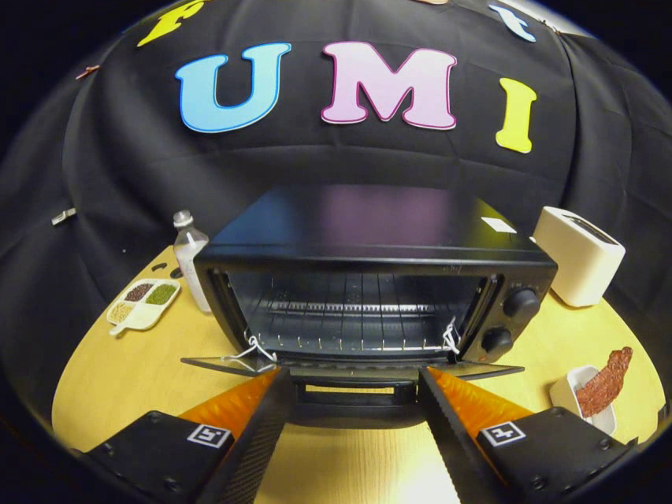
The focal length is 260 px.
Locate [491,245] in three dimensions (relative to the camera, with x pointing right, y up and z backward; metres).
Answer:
(0.138, 0.009, -0.200)

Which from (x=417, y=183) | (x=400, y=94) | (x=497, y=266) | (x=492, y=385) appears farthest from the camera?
(x=417, y=183)

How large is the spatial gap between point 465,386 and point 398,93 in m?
0.691

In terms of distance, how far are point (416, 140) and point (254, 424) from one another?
69.8 cm

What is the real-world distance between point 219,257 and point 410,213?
7.51 inches

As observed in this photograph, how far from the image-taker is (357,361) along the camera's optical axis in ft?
0.876

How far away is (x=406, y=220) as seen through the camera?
0.245 m

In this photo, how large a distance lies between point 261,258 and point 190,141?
610mm

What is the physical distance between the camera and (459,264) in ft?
0.588

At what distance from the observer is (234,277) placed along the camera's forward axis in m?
0.232

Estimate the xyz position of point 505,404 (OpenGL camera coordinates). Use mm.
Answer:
(74, -76, -75)

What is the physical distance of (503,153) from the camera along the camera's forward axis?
0.593 metres

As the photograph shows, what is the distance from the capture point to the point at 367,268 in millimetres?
185

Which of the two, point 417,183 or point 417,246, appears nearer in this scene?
point 417,246

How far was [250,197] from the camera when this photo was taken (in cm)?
65.4

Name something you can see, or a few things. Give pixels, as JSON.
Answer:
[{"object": "food", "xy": [605, 381]}, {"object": "toaster oven door", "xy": [347, 374]}, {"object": "small white dish", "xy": [571, 390]}, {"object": "table", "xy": [347, 472]}]

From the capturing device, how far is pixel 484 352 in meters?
0.230

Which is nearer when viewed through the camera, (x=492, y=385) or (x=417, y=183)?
(x=492, y=385)
